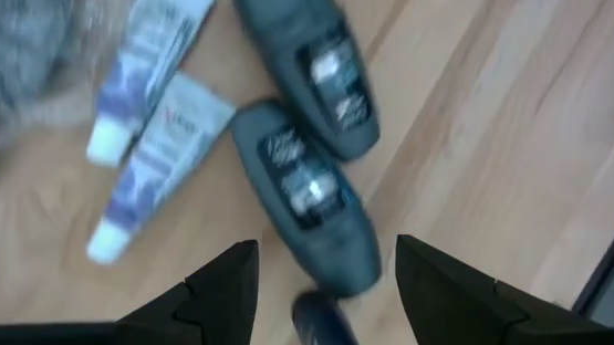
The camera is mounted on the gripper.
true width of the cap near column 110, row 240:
0.6 inches
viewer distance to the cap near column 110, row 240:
6.7 inches
